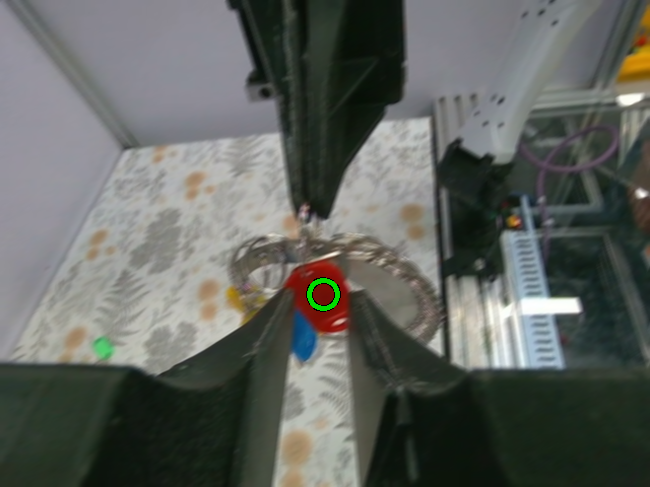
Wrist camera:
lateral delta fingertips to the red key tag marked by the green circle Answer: Close to 0.2 cm to the right.
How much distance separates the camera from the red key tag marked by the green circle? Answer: Roughly 15.5 cm.
